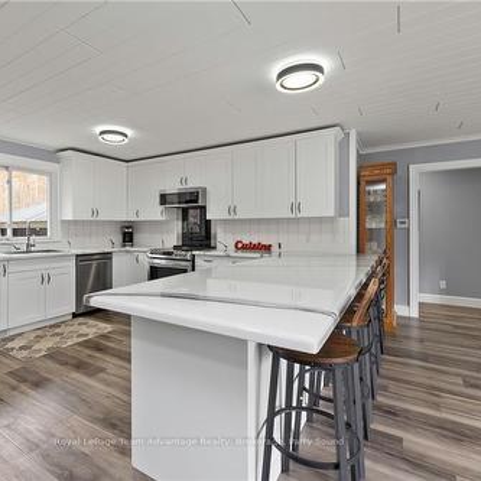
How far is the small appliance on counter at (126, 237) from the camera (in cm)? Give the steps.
Opposite edges: (127, 225), (127, 247)
Physical span ≈ 38.8 cm
Span in pixels = 247 - 225 = 22 px
Focal length ≈ 330 px
Distance = focal length · physical span / span in pixels = 330 · 38.8 / 22 = 582.0 cm
